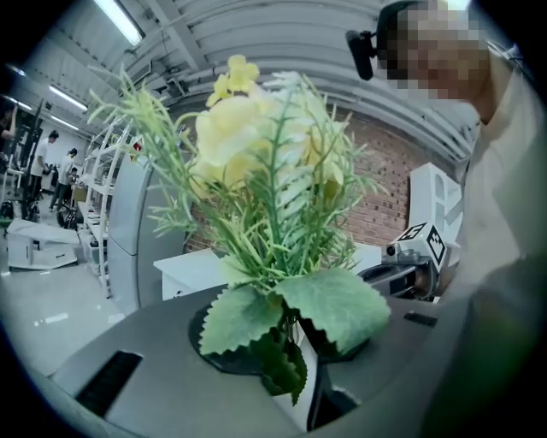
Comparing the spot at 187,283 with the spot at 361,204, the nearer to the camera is the spot at 187,283.
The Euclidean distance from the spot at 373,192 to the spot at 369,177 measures 14.0 centimetres.
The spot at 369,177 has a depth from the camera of 101.8 centimetres.
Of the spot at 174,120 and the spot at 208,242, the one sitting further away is the spot at 174,120.
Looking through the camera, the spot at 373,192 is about 101.0 centimetres away.
